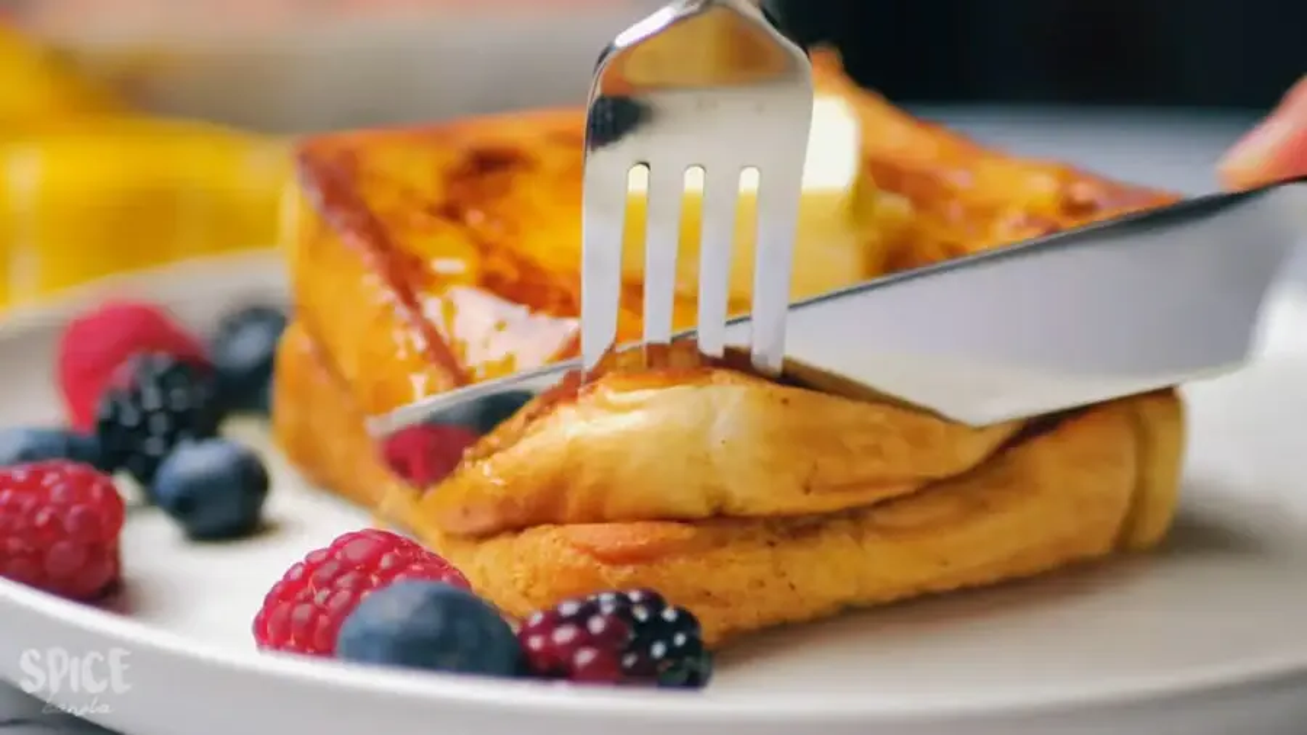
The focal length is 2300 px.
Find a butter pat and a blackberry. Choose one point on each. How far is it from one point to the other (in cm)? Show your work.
Butter pat: at (815, 231), depth ≈ 29.0 cm
Blackberry: at (617, 642), depth ≈ 23.9 cm
Offset in the image plane ≈ 5.2 cm
Depth offset = 29.0 − 23.9 = 5.1 cm
Distance = √(offset in the image plane² + depth offset²) = √(5.2² + 5.1²) = 7.3 cm
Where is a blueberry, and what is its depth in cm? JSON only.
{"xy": [430, 631], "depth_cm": 23.8}
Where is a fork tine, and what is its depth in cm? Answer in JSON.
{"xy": [773, 259], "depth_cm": 25.7}
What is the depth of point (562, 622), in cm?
24.2
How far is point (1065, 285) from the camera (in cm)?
27.6
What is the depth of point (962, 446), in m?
0.280
